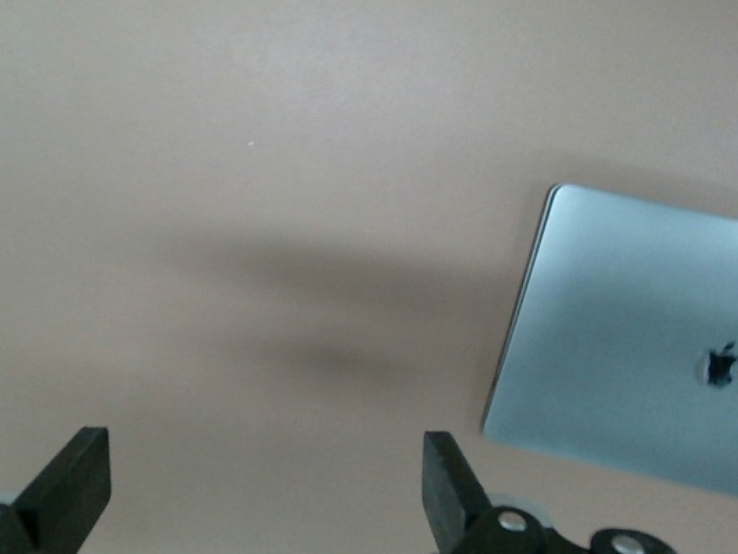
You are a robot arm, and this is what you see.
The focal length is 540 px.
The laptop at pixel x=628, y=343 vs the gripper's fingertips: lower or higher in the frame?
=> Higher.
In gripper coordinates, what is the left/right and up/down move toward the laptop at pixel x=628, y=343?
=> Right by 259 millimetres, down by 39 millimetres.
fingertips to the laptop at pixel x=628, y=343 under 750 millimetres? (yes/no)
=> Yes.
